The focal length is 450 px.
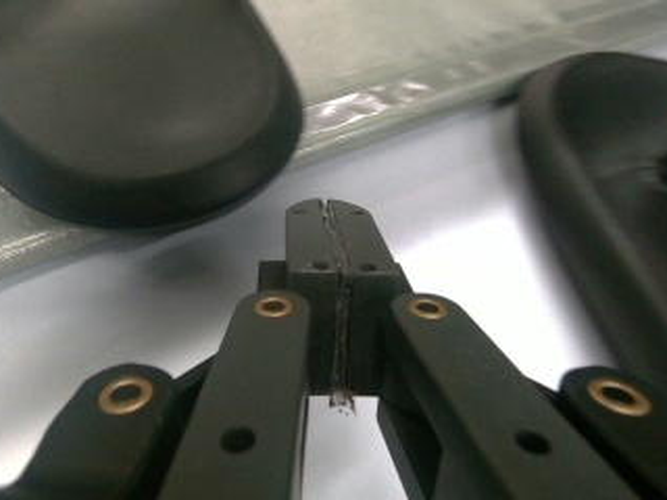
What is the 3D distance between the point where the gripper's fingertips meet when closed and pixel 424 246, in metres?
0.045

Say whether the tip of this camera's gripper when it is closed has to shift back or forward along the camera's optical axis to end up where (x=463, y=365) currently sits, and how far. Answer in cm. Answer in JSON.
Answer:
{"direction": "back", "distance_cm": 4.8}

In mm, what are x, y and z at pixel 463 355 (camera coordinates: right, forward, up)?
(18, 66, -15)

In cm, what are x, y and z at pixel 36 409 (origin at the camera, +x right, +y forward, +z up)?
(-7.1, 10.1, -3.8)

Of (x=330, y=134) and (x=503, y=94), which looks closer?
(x=330, y=134)

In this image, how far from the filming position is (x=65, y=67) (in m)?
0.113

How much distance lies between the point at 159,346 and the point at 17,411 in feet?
0.115

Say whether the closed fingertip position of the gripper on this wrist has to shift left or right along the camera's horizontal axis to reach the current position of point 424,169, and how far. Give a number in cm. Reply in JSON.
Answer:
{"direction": "right", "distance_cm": 3.2}

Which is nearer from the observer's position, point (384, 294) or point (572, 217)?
point (384, 294)

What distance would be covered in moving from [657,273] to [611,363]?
0.094 feet

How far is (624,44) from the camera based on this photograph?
0.722 feet

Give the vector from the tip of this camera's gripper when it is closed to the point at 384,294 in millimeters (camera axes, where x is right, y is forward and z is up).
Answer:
(9, -30, -6)

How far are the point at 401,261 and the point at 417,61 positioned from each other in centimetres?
9.4

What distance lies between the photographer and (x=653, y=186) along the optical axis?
152mm

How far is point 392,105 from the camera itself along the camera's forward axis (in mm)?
169

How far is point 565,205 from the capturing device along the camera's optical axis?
0.472ft

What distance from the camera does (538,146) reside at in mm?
155

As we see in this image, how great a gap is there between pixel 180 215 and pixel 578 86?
0.477 feet

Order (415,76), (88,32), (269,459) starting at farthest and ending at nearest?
1. (415,76)
2. (88,32)
3. (269,459)

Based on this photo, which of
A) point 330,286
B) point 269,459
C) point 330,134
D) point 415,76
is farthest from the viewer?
point 415,76

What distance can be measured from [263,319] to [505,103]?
15.9cm

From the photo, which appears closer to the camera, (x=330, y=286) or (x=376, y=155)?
(x=330, y=286)

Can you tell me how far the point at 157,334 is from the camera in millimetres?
116

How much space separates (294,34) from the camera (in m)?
0.186

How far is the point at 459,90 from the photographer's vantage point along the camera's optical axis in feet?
0.590

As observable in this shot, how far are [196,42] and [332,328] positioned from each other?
9.4 centimetres

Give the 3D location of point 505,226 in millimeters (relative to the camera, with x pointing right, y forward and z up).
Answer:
(57, 157, 8)
